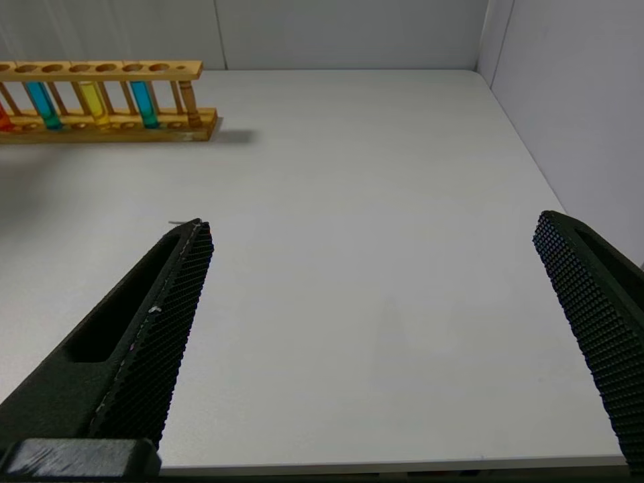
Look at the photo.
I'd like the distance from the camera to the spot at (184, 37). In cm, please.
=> Its depth is about 73.5cm.
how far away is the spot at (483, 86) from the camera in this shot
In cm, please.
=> Around 74.9cm.
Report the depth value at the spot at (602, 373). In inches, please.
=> Somewhere near 3.5in.
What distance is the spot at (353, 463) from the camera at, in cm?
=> About 25.6cm.
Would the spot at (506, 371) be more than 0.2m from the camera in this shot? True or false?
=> True
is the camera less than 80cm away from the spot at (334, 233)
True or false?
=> True
